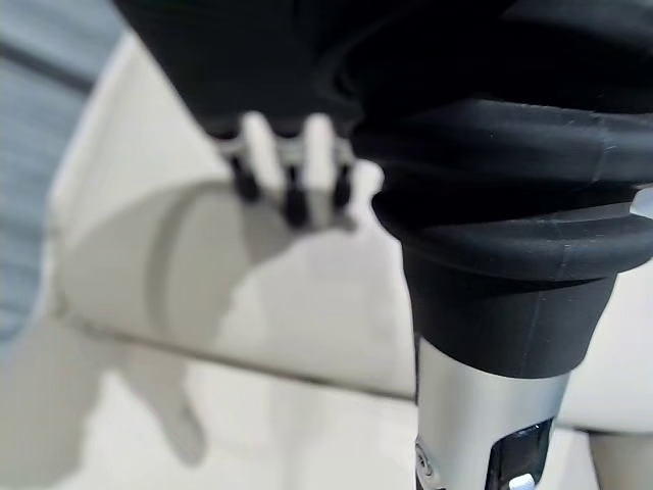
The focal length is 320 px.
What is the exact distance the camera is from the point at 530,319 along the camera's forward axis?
6.3cm

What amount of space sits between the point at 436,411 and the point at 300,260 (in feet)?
0.421

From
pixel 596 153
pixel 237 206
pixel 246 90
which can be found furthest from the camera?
pixel 237 206

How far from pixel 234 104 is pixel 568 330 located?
0.087 m

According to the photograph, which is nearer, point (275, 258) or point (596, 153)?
point (596, 153)

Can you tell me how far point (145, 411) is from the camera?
0.198m

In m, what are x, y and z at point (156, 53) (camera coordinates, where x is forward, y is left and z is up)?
(0.064, 0.036, 0.042)

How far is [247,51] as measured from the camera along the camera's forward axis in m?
0.060

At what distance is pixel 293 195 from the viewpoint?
0.158 meters

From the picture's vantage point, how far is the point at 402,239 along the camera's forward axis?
6.8 centimetres

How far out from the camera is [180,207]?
185mm

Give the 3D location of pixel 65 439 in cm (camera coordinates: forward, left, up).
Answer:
(17.4, 14.7, -9.6)

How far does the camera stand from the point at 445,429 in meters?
0.077

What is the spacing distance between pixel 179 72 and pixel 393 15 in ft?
0.152

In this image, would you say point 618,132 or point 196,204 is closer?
point 618,132

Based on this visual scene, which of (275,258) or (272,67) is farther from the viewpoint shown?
(275,258)

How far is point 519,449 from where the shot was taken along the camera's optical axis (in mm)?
74

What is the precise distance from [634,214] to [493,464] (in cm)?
6.2

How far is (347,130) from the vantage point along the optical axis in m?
0.086

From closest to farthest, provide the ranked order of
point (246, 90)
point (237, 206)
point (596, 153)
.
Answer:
point (596, 153) → point (246, 90) → point (237, 206)

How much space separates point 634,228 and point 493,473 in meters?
0.062

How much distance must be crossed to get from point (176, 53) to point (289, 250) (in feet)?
0.431

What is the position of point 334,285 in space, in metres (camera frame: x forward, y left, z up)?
(0.198, 0.000, -0.014)
